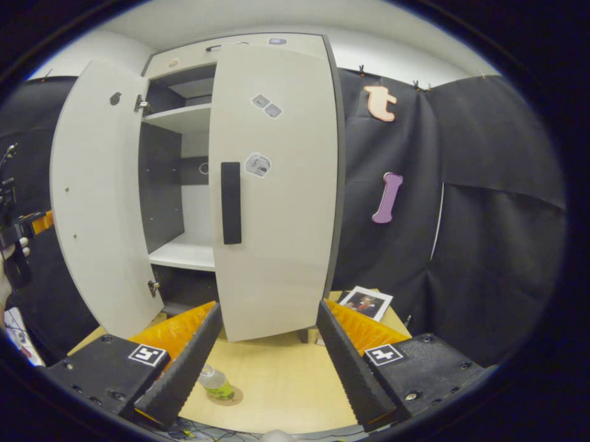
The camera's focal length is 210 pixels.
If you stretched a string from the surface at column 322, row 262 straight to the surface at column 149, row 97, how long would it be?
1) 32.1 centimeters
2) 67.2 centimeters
2)

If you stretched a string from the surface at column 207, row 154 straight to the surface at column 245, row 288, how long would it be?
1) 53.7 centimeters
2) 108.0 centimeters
1)

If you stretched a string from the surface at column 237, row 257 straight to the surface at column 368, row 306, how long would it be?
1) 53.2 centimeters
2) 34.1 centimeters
1)

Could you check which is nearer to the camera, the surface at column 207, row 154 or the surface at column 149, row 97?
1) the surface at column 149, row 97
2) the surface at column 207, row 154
1)

